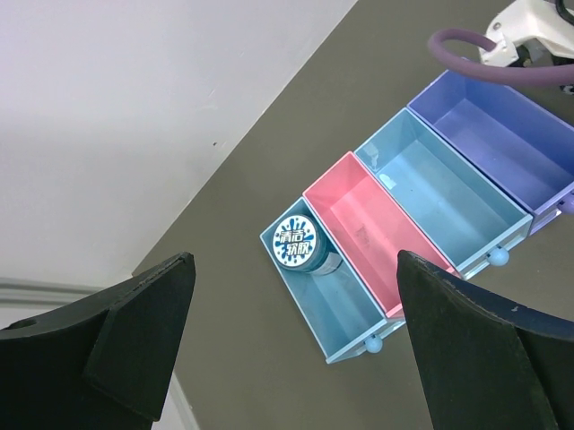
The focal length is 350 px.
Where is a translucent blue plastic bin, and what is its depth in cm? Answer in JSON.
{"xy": [469, 219], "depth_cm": 37.3}
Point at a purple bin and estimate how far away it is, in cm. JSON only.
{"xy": [513, 139], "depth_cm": 37.3}
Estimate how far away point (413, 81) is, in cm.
45.3
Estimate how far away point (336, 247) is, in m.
0.376
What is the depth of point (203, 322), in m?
0.530
